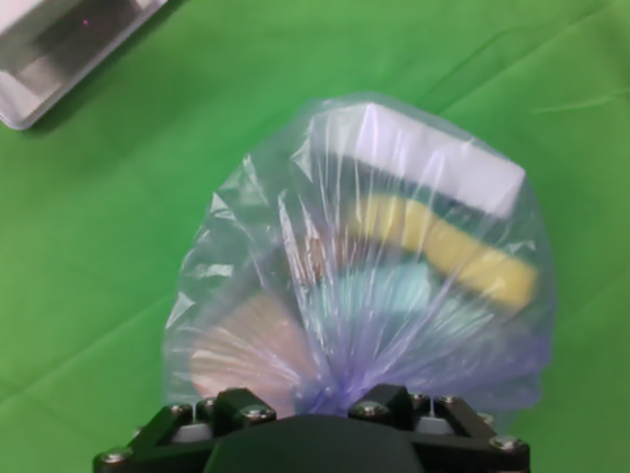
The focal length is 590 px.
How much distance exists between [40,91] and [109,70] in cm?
3.7

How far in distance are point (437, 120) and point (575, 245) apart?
0.599ft

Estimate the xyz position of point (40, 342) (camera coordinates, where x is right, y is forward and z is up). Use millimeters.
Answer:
(-152, 331, -58)

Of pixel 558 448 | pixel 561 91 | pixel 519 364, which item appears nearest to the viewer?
pixel 519 364

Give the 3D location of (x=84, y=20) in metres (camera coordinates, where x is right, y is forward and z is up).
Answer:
(-0.115, 0.299, 0.108)

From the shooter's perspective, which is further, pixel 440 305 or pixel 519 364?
pixel 519 364

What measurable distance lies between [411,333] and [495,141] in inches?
7.36

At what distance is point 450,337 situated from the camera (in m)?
0.274

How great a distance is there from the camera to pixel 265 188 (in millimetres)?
271

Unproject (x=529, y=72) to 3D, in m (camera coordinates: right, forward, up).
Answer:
(0.139, 0.383, 0.106)

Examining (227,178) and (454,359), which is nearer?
(454,359)

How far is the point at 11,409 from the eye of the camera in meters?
0.333

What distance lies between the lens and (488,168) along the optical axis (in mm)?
308

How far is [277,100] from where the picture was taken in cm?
34.3

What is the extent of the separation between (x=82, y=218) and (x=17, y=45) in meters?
0.107

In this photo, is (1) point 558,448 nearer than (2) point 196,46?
No

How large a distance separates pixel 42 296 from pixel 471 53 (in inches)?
11.44

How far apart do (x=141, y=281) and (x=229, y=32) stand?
5.85 inches

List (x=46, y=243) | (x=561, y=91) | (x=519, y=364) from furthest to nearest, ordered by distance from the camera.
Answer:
1. (x=561, y=91)
2. (x=46, y=243)
3. (x=519, y=364)

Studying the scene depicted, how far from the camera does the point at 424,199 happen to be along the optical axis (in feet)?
0.958

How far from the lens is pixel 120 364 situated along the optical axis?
0.345 meters

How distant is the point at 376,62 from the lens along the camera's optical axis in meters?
0.355

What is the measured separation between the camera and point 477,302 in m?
0.295
